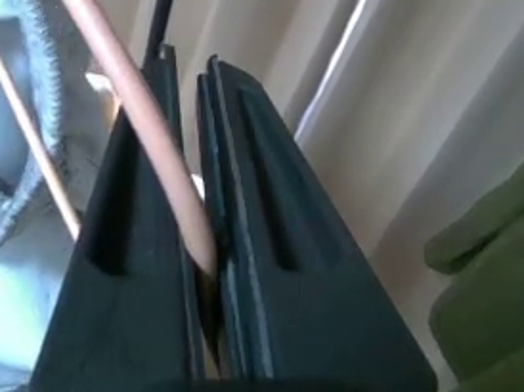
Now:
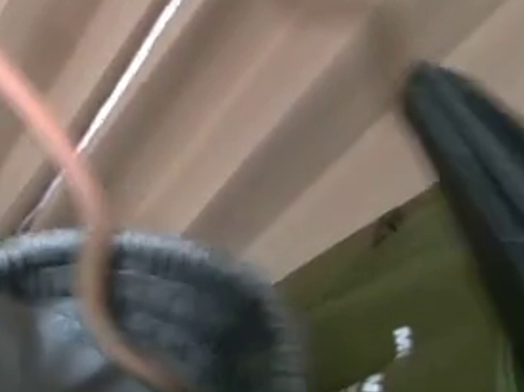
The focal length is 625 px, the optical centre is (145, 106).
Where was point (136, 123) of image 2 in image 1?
[368, 65]
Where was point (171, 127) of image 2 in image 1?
[404, 63]
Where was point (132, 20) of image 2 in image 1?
out of view
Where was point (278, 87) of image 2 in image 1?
[517, 1]
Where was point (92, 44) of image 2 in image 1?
out of view
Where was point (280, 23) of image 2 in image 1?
out of view
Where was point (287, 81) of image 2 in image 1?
out of view
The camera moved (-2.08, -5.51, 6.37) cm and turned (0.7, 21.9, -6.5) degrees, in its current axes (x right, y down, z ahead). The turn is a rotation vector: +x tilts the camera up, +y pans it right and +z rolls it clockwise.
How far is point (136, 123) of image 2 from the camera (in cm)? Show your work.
In image 1: (368, 65)
Lens distortion: small
Corrected for the turn = (368, 65) rotated by (-0.7, -21.9, 6.5) degrees = (123, 86)
Shift in y = 86 - 123 = -37 px
Pixels from centre = 86 - 106 = -20 px
Depth = (focal length · move down - pixels from centre · move ahead) / shift = (625 · (-5.51) - (-20) · 6.37) / (-37) = (-3443.75 - (-127.4)) / (-37) = -3316.35 / (-37) = 89.6 cm
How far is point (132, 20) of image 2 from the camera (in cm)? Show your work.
In image 1: out of view, so can't triangulate
Depth by eye ≈ 81.9 cm
